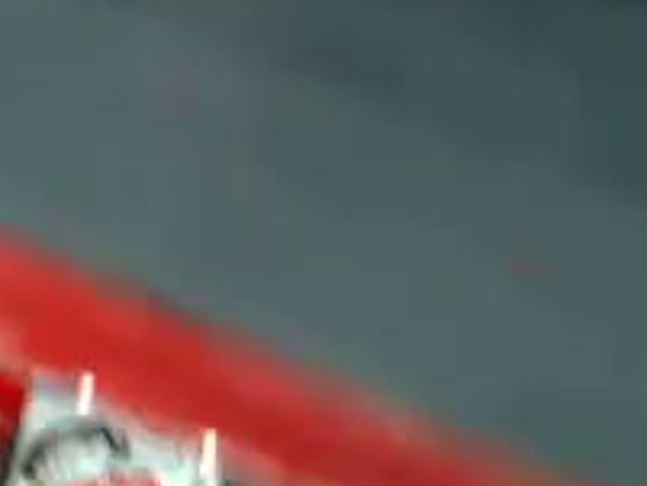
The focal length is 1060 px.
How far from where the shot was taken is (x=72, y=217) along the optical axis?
358 millimetres

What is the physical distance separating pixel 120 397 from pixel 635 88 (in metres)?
0.264

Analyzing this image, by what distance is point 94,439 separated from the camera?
2.361ft

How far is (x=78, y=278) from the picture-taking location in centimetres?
33.7

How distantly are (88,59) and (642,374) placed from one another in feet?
0.794

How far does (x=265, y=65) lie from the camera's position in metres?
0.439

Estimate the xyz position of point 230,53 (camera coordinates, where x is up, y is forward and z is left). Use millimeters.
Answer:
(79, 443, 39)

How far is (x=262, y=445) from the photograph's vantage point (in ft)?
1.079

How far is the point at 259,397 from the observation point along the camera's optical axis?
0.323m

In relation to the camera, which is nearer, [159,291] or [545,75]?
[159,291]

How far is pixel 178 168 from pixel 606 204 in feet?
0.528

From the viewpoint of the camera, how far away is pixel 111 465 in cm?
71.2

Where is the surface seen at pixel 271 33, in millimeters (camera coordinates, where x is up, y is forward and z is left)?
(90, 458, 22)

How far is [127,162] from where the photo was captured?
15.03 inches

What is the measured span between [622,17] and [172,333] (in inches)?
11.55

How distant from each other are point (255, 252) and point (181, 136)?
2.59 inches

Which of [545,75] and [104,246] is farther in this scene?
[545,75]

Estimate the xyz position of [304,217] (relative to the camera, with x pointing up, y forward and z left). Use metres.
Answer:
(0.008, 0.376, 0.007)

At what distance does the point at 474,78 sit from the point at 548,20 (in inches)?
2.63

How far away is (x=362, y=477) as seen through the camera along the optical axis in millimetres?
322
